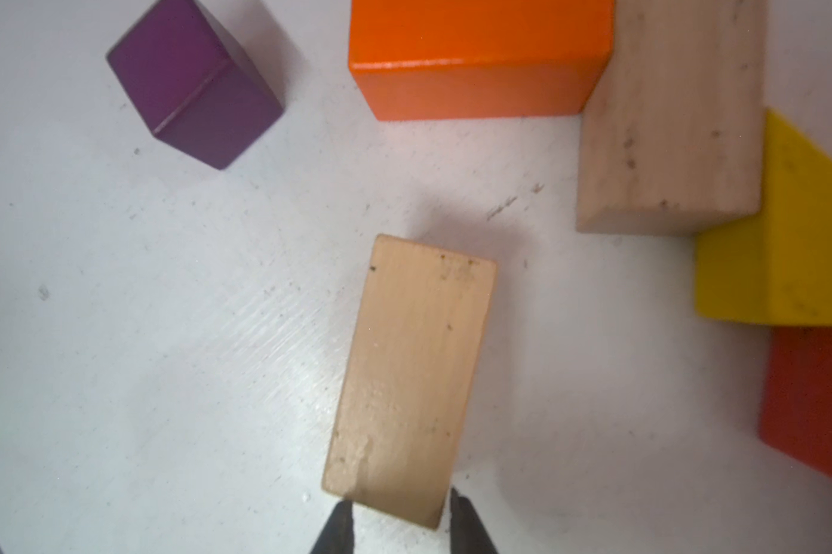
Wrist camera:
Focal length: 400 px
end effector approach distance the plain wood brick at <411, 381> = 1 cm.
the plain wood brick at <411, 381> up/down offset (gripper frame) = Up: 3 cm.
